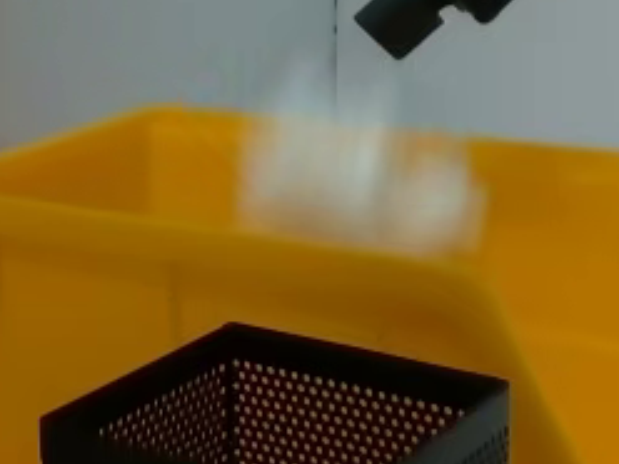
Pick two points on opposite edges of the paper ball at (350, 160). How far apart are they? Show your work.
True size ≈ 7.9 cm
Opposite edges: (247, 145), (474, 180)
Apparent size = √((474 − 247)² + (180 − 145)²) = 230 px
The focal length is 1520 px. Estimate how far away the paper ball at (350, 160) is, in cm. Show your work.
Depth = focal length × true size ÷ apparent size = 1520 × 7.9 ÷ 230 = 52.2 cm
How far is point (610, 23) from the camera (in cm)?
83.5
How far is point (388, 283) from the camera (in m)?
0.36
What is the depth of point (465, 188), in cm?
48.0
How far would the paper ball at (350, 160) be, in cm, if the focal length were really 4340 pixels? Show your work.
Depth = focal length × true size ÷ apparent size = 4340 × 7.9 ÷ 230 = 149.1 cm
